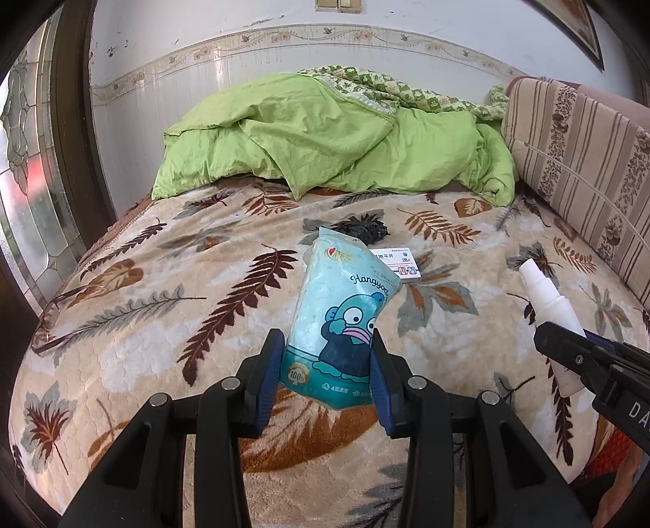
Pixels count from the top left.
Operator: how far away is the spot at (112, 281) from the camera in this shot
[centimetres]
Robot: 30.9
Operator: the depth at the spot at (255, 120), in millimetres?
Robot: 503
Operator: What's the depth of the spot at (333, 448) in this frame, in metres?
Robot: 0.147
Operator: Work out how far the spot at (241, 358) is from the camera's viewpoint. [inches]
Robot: 8.5
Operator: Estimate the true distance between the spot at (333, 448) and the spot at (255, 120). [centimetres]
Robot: 62.8
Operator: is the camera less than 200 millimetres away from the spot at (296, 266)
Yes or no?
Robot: no
